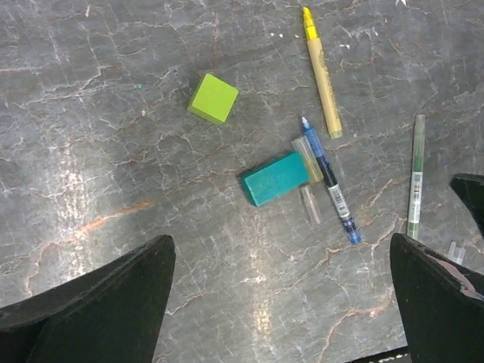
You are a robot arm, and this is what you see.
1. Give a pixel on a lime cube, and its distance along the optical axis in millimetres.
[213, 98], 256 mm
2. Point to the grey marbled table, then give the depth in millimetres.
[42, 159], 244 mm
